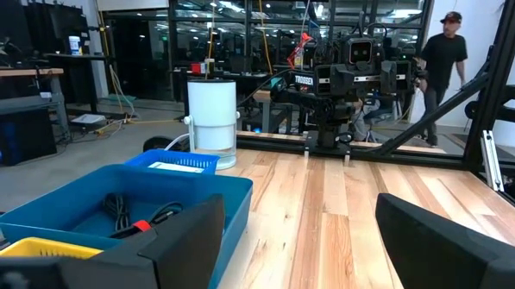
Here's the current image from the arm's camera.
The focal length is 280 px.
<question>find the forward offset of the yellow bin at (33, 246) from the fingertips along the gripper's pointing direction
Answer in cm. Return JSON.</question>
<answer>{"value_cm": 13.3}</answer>
<question>In the eye-in-hand camera, how far vertically is the yellow bin at (33, 246) from the gripper's approach line in cm? Return JSON. Positive means down.</question>
<answer>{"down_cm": 12.2}</answer>
<question>Side of the yellow bin at (33, 246) with respect to the end effector: left or right? Return JSON.</question>
<answer>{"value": "left"}</answer>
